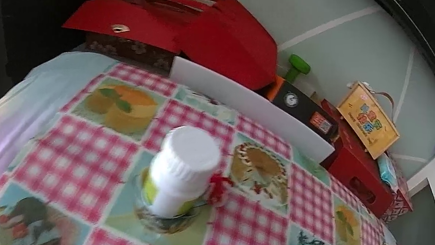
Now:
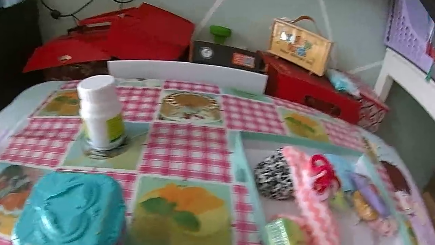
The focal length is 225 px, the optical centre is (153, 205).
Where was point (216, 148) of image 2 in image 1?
out of view
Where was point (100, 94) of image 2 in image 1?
[198, 177]
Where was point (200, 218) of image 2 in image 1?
out of view
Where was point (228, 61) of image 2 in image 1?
[307, 118]
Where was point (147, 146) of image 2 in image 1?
[212, 226]
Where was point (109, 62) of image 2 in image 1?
[177, 58]
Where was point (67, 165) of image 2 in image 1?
[111, 226]
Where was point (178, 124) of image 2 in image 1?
[247, 200]
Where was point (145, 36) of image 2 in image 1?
[233, 48]
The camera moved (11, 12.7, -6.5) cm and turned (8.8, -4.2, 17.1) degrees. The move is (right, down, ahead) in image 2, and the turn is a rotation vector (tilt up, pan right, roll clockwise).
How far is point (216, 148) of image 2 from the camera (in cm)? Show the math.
In image 1: out of view, so can't triangulate
Depth by eye: about 31.2 cm
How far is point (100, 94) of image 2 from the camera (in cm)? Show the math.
In image 1: (198, 177)
Lens distortion: too large to triangulate
Depth by eye: about 24.4 cm
